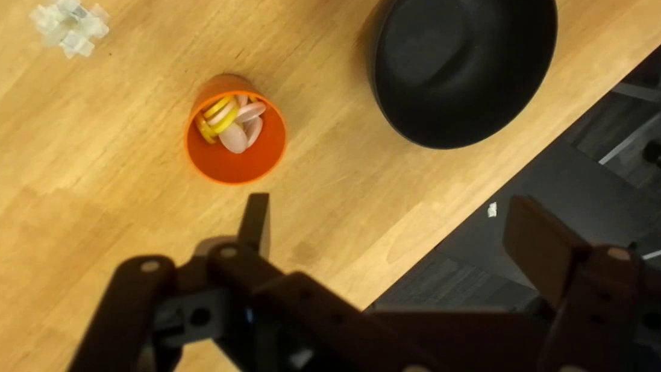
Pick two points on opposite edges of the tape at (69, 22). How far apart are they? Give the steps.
Actual size ~ 4.0 cm
Edge pixels: (56, 46), (81, 3)
Size in the image = sqrt((81 - 56)**2 + (46 - 3)**2) = 50 px
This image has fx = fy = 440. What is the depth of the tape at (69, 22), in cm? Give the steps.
Distance from the camera = focal length * actual size / size in the image = 440 * 4.0 / 50 = 35.2 cm
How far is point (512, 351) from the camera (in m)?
0.085
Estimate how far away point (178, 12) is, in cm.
36.2
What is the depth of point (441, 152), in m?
0.493
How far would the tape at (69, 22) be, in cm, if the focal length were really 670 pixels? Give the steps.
Distance from the camera = focal length * actual size / size in the image = 670 * 4.0 / 50 = 53.6 cm
